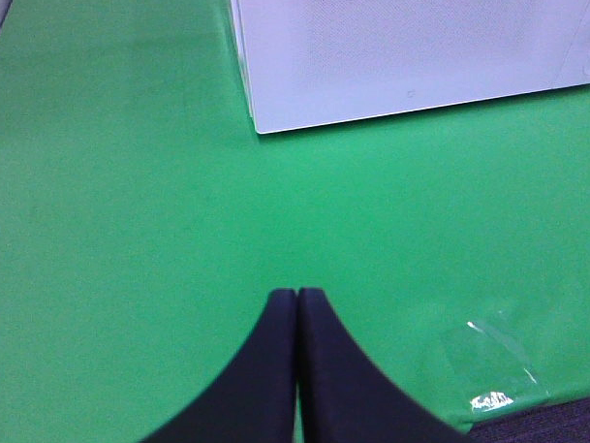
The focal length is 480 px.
[INFO] camera depth of pixel (387, 312): 395 mm
[INFO] pixel (265, 437) vs pixel (176, 279) closest: pixel (265, 437)
[INFO] pixel (147, 423) distance from viewpoint: 351 mm
[INFO] distance to pixel (142, 143) minus distance to pixel (454, 18): 73 mm
[INFO] distance camera to pixel (150, 155): 530 mm
[INFO] dist pixel (265, 437) to pixel (387, 312): 346 mm
